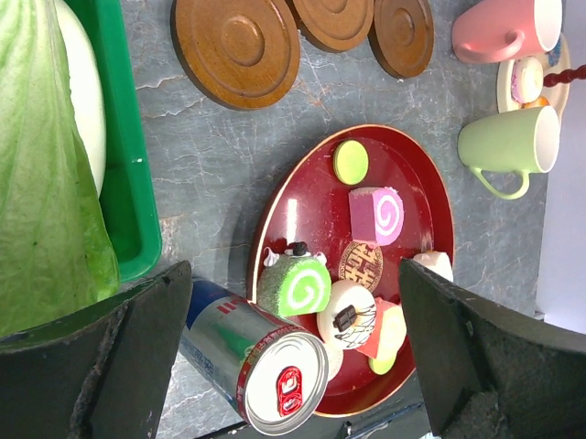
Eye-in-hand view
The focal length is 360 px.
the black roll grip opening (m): Black roll not visible.
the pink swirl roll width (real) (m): 0.057
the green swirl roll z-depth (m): 0.295
